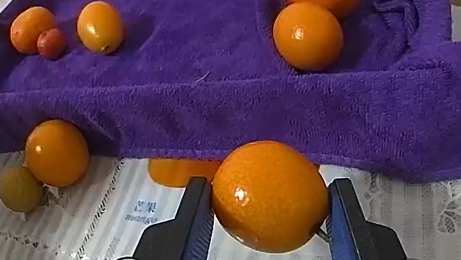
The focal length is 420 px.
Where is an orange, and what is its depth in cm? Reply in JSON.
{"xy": [269, 196], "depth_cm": 10.2}
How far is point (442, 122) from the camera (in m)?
0.138
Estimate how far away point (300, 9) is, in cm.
19.8
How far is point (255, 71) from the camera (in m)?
0.217
